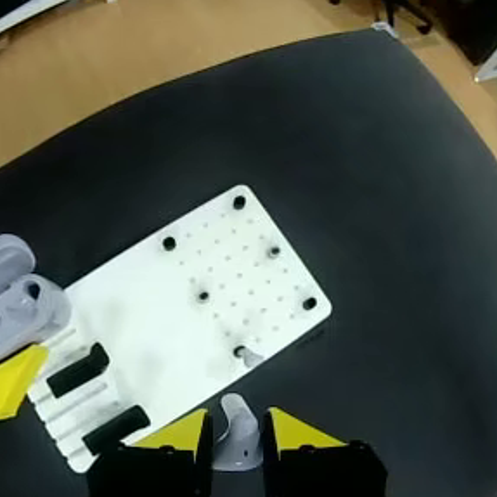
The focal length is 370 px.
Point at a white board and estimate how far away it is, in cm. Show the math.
Location: (219, 284)
Opposite edges: (120, 256), (208, 397)
Span in pixels = sqrt((208 - 120)**2 + (397 - 256)**2) = 166 px
True span ~ 15.7 cm
Distance = focal length * true span / span in pixels = 370 * 15.7 / 166 = 35.0 cm
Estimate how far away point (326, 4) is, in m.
1.500
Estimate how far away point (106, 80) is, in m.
1.247
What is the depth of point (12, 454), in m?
0.284
